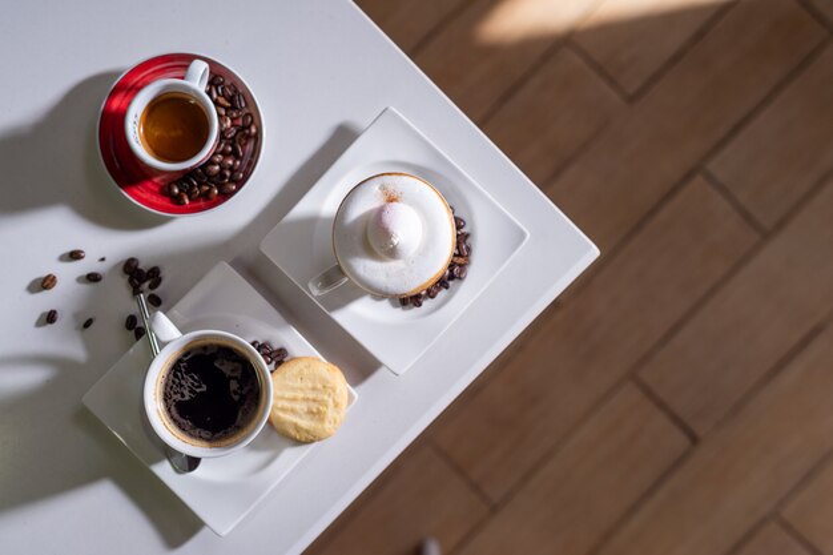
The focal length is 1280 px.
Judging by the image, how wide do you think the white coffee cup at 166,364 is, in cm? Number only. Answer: 9.1
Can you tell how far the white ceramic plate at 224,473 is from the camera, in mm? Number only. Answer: 944
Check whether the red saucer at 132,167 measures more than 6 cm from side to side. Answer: yes
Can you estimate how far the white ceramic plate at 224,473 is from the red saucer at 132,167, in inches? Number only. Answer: 9.3
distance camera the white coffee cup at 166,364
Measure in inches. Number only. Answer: 35.9
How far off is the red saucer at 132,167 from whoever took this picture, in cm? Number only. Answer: 94.6
